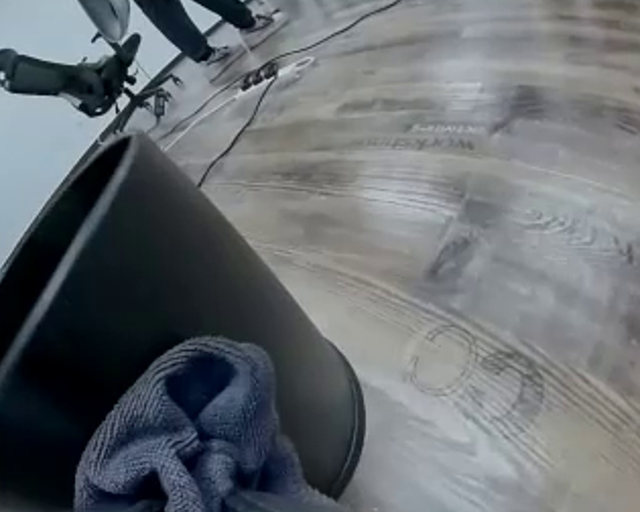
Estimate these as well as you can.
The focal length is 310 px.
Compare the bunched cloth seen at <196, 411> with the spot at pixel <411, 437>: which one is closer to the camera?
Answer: Measured from the camera, the closer of the bunched cloth seen at <196, 411> and the spot at pixel <411, 437> is the bunched cloth seen at <196, 411>.
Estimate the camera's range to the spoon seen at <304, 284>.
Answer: I can't see the spoon here.
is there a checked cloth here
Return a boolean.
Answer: False
